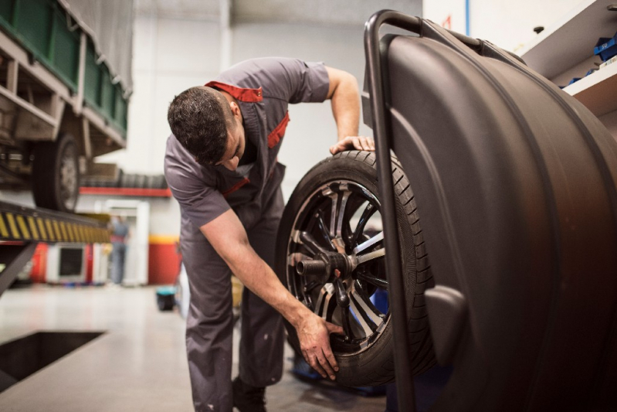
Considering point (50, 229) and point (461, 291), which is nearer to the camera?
point (461, 291)

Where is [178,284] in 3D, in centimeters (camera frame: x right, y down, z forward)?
(-147, 88, 487)

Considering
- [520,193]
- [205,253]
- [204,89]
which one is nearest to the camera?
[520,193]

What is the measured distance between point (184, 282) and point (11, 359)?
187 centimetres

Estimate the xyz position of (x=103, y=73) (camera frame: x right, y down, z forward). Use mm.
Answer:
(-1969, -1278, 4141)

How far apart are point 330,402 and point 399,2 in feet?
28.1

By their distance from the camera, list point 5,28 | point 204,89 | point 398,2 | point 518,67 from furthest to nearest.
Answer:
point 398,2
point 5,28
point 204,89
point 518,67

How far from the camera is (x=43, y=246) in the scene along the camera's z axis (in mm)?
8984

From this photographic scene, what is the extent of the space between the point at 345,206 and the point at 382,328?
384 mm

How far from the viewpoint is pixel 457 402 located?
727mm

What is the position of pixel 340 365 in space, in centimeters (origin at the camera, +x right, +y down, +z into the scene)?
(8, 41, 111)

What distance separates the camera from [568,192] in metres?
0.70

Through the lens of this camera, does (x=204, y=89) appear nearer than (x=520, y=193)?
No

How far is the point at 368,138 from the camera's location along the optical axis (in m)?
1.21

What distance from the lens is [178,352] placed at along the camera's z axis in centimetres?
278

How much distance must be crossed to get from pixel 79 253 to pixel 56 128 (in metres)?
6.40

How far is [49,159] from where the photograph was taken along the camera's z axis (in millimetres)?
3281

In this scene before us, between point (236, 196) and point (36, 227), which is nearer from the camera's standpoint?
point (236, 196)

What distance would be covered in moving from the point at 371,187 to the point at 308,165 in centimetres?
839

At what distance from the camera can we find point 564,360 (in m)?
0.70

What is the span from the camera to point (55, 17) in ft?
9.87

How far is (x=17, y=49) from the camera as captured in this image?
255 cm

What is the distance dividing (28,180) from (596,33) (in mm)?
4540
